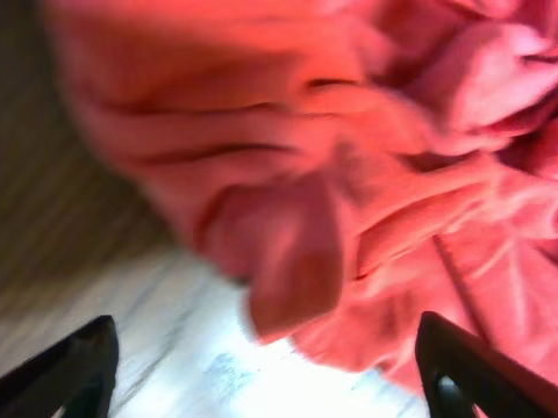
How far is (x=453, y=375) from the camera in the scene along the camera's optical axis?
79 mm

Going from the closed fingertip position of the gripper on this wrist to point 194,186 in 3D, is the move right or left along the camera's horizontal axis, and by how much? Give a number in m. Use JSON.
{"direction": "left", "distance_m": 0.021}

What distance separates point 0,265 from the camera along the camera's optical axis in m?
0.11

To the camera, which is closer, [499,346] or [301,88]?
[301,88]

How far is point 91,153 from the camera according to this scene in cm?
11.7

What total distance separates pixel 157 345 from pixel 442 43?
0.493 ft

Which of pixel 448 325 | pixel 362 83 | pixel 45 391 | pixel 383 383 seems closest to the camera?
pixel 45 391

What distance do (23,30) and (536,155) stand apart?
18.8cm

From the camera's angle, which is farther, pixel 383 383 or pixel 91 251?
pixel 383 383

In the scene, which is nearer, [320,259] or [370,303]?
[320,259]

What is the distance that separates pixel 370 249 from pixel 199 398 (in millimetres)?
82

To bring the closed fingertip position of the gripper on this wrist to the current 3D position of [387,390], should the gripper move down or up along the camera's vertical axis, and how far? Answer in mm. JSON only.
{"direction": "down", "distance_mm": 44}

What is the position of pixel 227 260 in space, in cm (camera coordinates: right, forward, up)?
(-1.6, 11.6, -1.6)

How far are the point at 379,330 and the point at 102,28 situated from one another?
0.13 m

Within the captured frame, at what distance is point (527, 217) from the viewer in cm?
15.1

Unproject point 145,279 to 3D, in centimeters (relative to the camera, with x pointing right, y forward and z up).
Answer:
(-4.5, 12.6, -2.4)

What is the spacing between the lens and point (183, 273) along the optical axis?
0.426 ft

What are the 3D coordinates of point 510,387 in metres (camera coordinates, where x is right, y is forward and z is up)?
(0.037, 0.062, -0.029)

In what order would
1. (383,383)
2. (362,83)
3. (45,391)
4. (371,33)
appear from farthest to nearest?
1. (383,383)
2. (371,33)
3. (362,83)
4. (45,391)

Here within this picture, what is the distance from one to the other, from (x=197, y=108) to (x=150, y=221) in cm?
4.4

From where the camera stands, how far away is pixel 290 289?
0.356 ft

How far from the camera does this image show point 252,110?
10.5 centimetres

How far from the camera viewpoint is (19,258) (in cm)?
11.3

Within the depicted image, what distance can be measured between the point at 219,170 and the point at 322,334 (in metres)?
0.07

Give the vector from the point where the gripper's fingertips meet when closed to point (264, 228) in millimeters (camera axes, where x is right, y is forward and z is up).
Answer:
(0, 16, 29)

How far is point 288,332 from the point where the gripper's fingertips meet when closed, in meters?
0.01

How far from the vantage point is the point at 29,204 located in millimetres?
112
